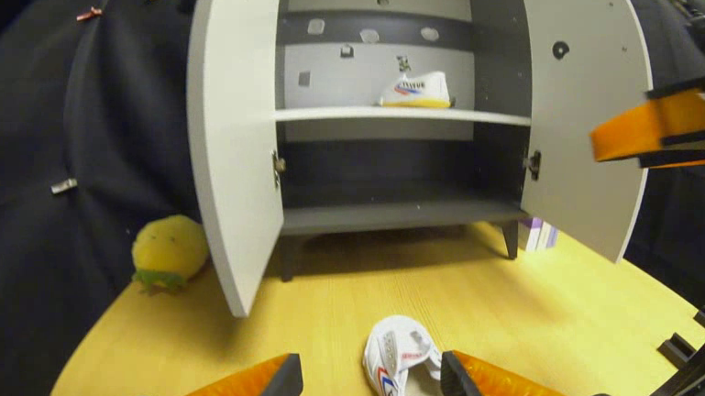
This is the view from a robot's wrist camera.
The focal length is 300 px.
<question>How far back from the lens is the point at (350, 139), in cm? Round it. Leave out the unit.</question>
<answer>72</answer>
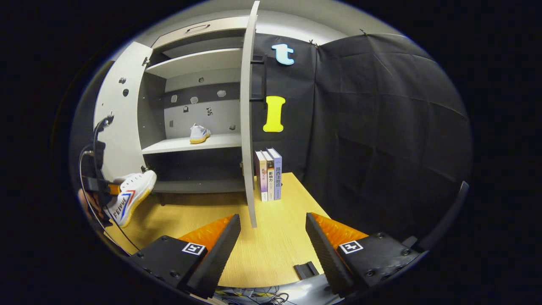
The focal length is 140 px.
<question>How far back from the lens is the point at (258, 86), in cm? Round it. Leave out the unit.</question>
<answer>81</answer>
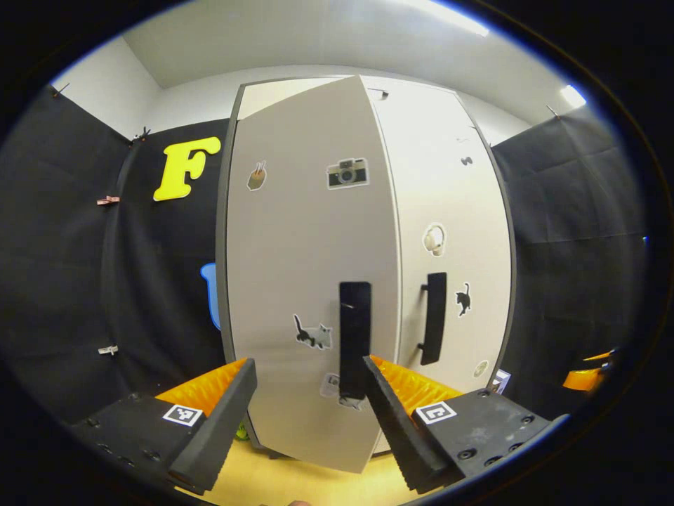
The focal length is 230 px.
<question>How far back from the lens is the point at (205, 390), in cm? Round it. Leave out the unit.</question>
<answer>8</answer>
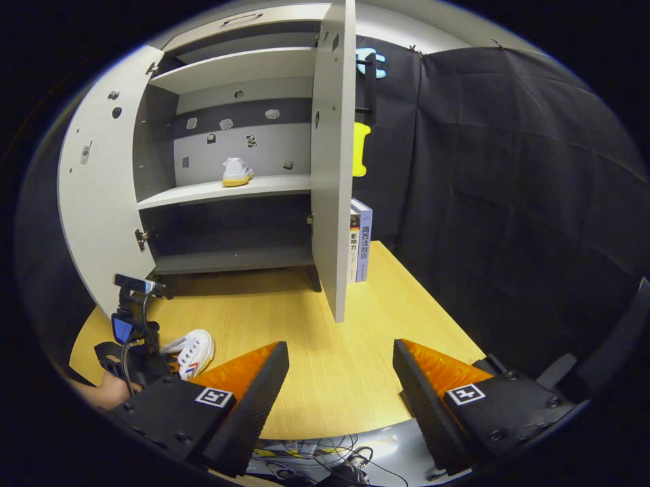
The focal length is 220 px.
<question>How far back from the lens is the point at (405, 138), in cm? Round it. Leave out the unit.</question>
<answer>92</answer>
